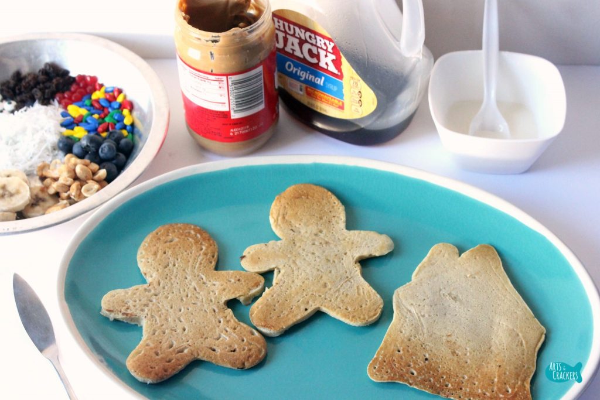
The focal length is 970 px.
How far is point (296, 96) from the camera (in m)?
0.859
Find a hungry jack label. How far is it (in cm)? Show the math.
Pixel: (317, 69)
Edges: (273, 13), (359, 116)
Size in pixels = √((359 - 273)² + (116 - 13)²) = 134 px
Physical size ≈ 11.5 cm
Distance = focal length × physical size / size in pixels = 970 × 11.5 / 134 = 83.2 cm
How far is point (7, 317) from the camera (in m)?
0.746
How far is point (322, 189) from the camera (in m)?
0.801
